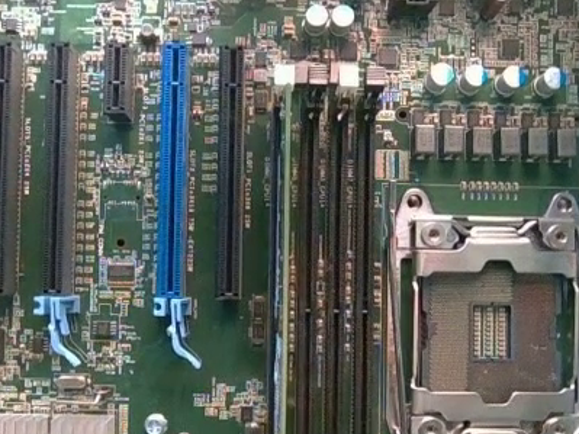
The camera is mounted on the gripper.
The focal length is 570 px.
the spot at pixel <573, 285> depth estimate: 21 centimeters
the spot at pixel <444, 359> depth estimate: 21 centimeters
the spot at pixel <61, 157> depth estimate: 20 centimeters
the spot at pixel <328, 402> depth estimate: 20 centimeters
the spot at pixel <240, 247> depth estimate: 21 centimeters
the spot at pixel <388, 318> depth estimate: 21 centimeters
